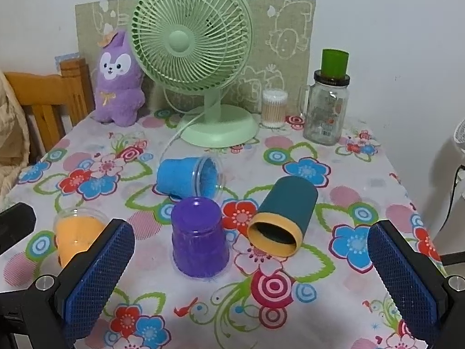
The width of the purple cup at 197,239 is 2.2 inches.
